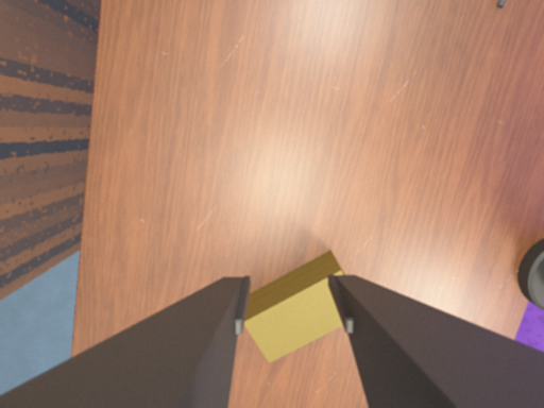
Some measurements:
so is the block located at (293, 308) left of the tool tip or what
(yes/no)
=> No.
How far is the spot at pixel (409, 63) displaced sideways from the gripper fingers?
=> My estimate is 12.8 centimeters right.
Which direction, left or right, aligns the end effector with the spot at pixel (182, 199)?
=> Easy: left.
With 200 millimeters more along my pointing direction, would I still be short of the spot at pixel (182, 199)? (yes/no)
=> Yes.
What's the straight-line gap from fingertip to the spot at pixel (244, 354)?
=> I estimate 33.3 centimeters.
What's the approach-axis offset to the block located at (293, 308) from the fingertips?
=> Close to 20.3 centimeters.
